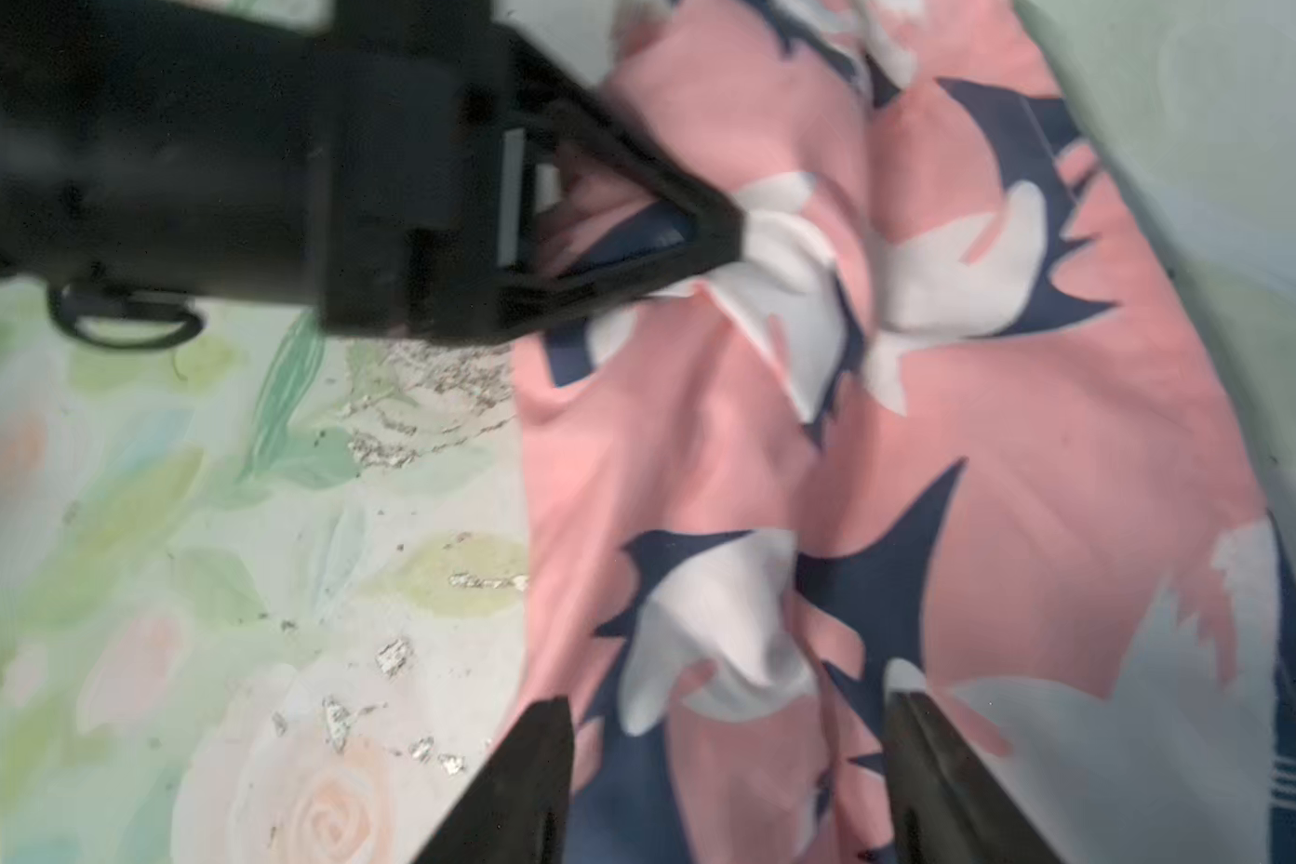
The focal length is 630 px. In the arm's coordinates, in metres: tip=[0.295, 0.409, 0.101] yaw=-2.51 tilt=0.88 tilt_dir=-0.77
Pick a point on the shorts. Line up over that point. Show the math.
Shorts: at (1018, 461)
Where the gripper would land: (757, 691)
Offset right in the image: about 0.068 m
Offset up in the image: about 0.051 m
Image right, in the arm's axes = (cos(yaw), sin(yaw)) = (cos(-2.51), sin(-2.51)) = (-0.807, -0.590)
Image up, in the arm's axes = (-sin(yaw), cos(yaw)) = (0.590, -0.807)
Move = offset right * image right + offset up * image up = 0.068 * (-0.807, -0.590) + 0.051 * (0.590, -0.807) = (-0.025, -0.081) m
New position = tip + move = (0.295, 0.409) + (-0.025, -0.081) = (0.270, 0.328) m
Distance to move = sqrt((-0.025)^2 + (-0.081)^2) = 0.085 m
Lined up already (within 0.02 m)? 0.085 >= 0.02, so no
